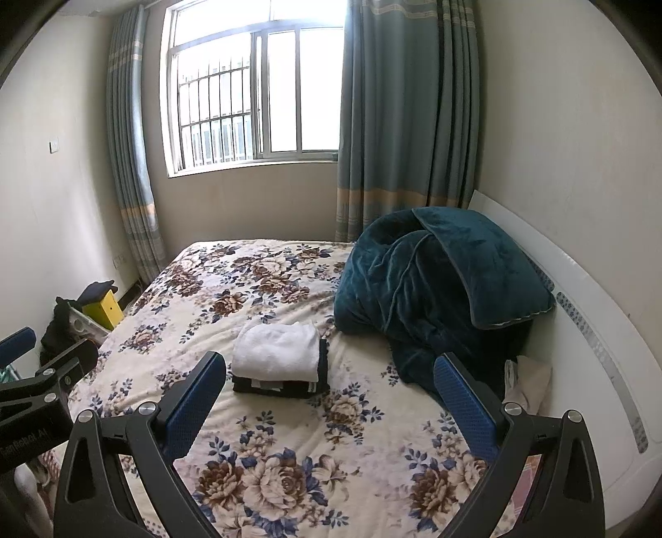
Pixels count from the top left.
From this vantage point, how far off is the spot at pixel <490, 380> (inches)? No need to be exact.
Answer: around 28 in
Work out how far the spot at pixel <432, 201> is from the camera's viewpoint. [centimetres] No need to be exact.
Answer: around 153 cm
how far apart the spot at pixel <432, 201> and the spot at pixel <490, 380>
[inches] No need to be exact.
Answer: around 47 in
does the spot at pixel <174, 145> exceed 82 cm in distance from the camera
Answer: yes
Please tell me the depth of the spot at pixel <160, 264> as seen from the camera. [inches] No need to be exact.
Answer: around 75 in
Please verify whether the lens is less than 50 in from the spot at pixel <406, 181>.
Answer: no
